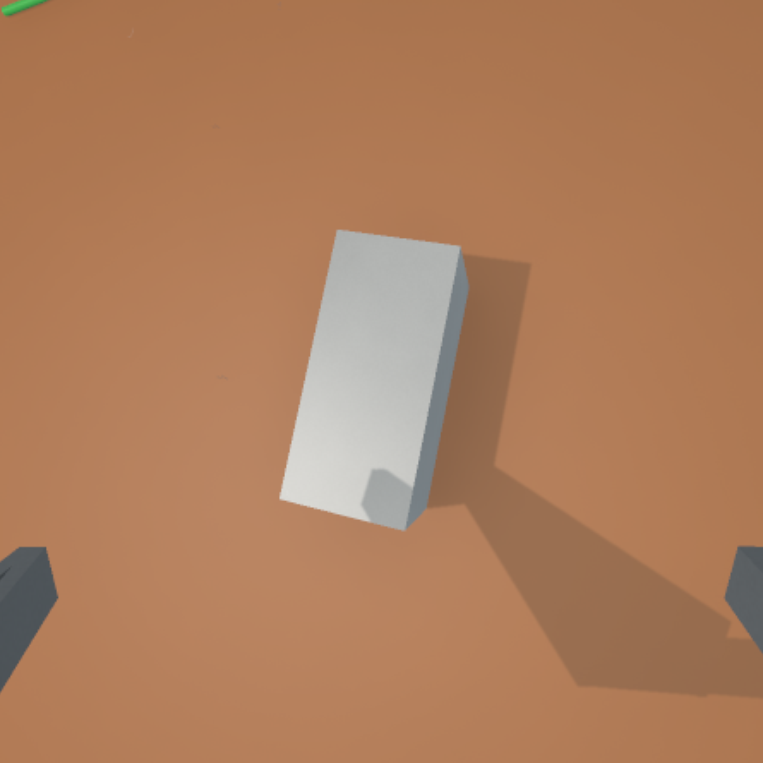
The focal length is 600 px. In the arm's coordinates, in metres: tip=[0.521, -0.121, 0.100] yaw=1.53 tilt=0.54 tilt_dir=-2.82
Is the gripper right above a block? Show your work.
Block: pixel (378, 379)
Spot straight below the gripper: (451, 493)
Gap right in the image: about -0.016 m
Gap up in the image: about 0.036 m
Image right, in the arm's axes = (cos(yaw), sin(yaw)) = (cos(1.53), sin(1.53)) = (0.041, 0.999)
Image up, in the arm's axes = (-sin(yaw), cos(yaw)) = (-0.999, 0.041)
Move = gap right * image right + gap up * image up = -0.016 * (0.041, 0.999) + 0.036 * (-0.999, 0.041) = (-0.037, -0.015) m
New position = tip + move = (0.521, -0.121) + (-0.037, -0.015) = (0.484, -0.136) m
Length of the move = sqrt((-0.037)^2 + (-0.015)^2) = 0.040 m
Lined up (within 0.02 m)? 0.040 >= 0.02, so no
